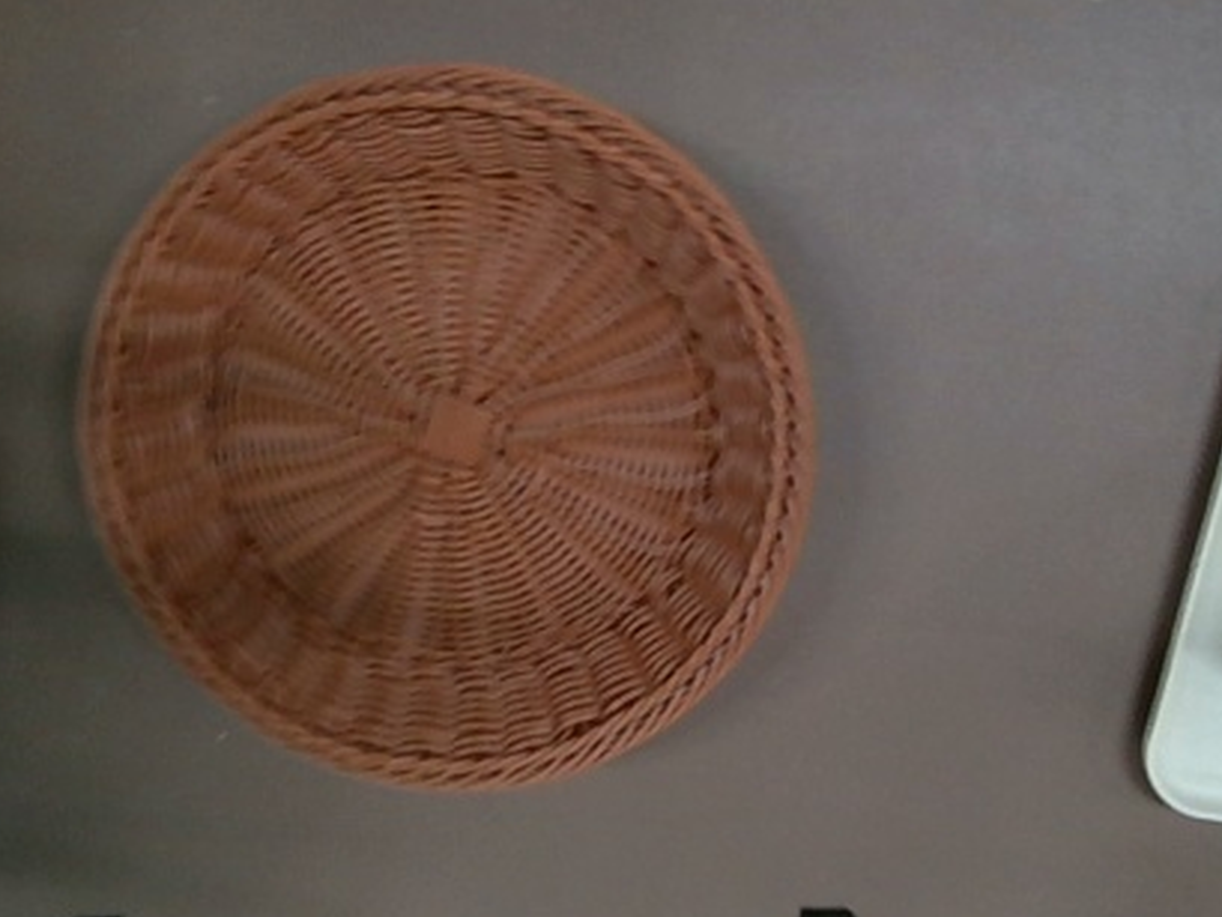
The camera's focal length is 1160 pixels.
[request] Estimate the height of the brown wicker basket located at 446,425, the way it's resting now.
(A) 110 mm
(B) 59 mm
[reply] B
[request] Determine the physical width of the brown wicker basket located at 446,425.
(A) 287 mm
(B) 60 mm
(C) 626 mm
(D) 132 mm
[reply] A
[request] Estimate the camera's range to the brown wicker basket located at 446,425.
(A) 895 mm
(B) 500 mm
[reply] B
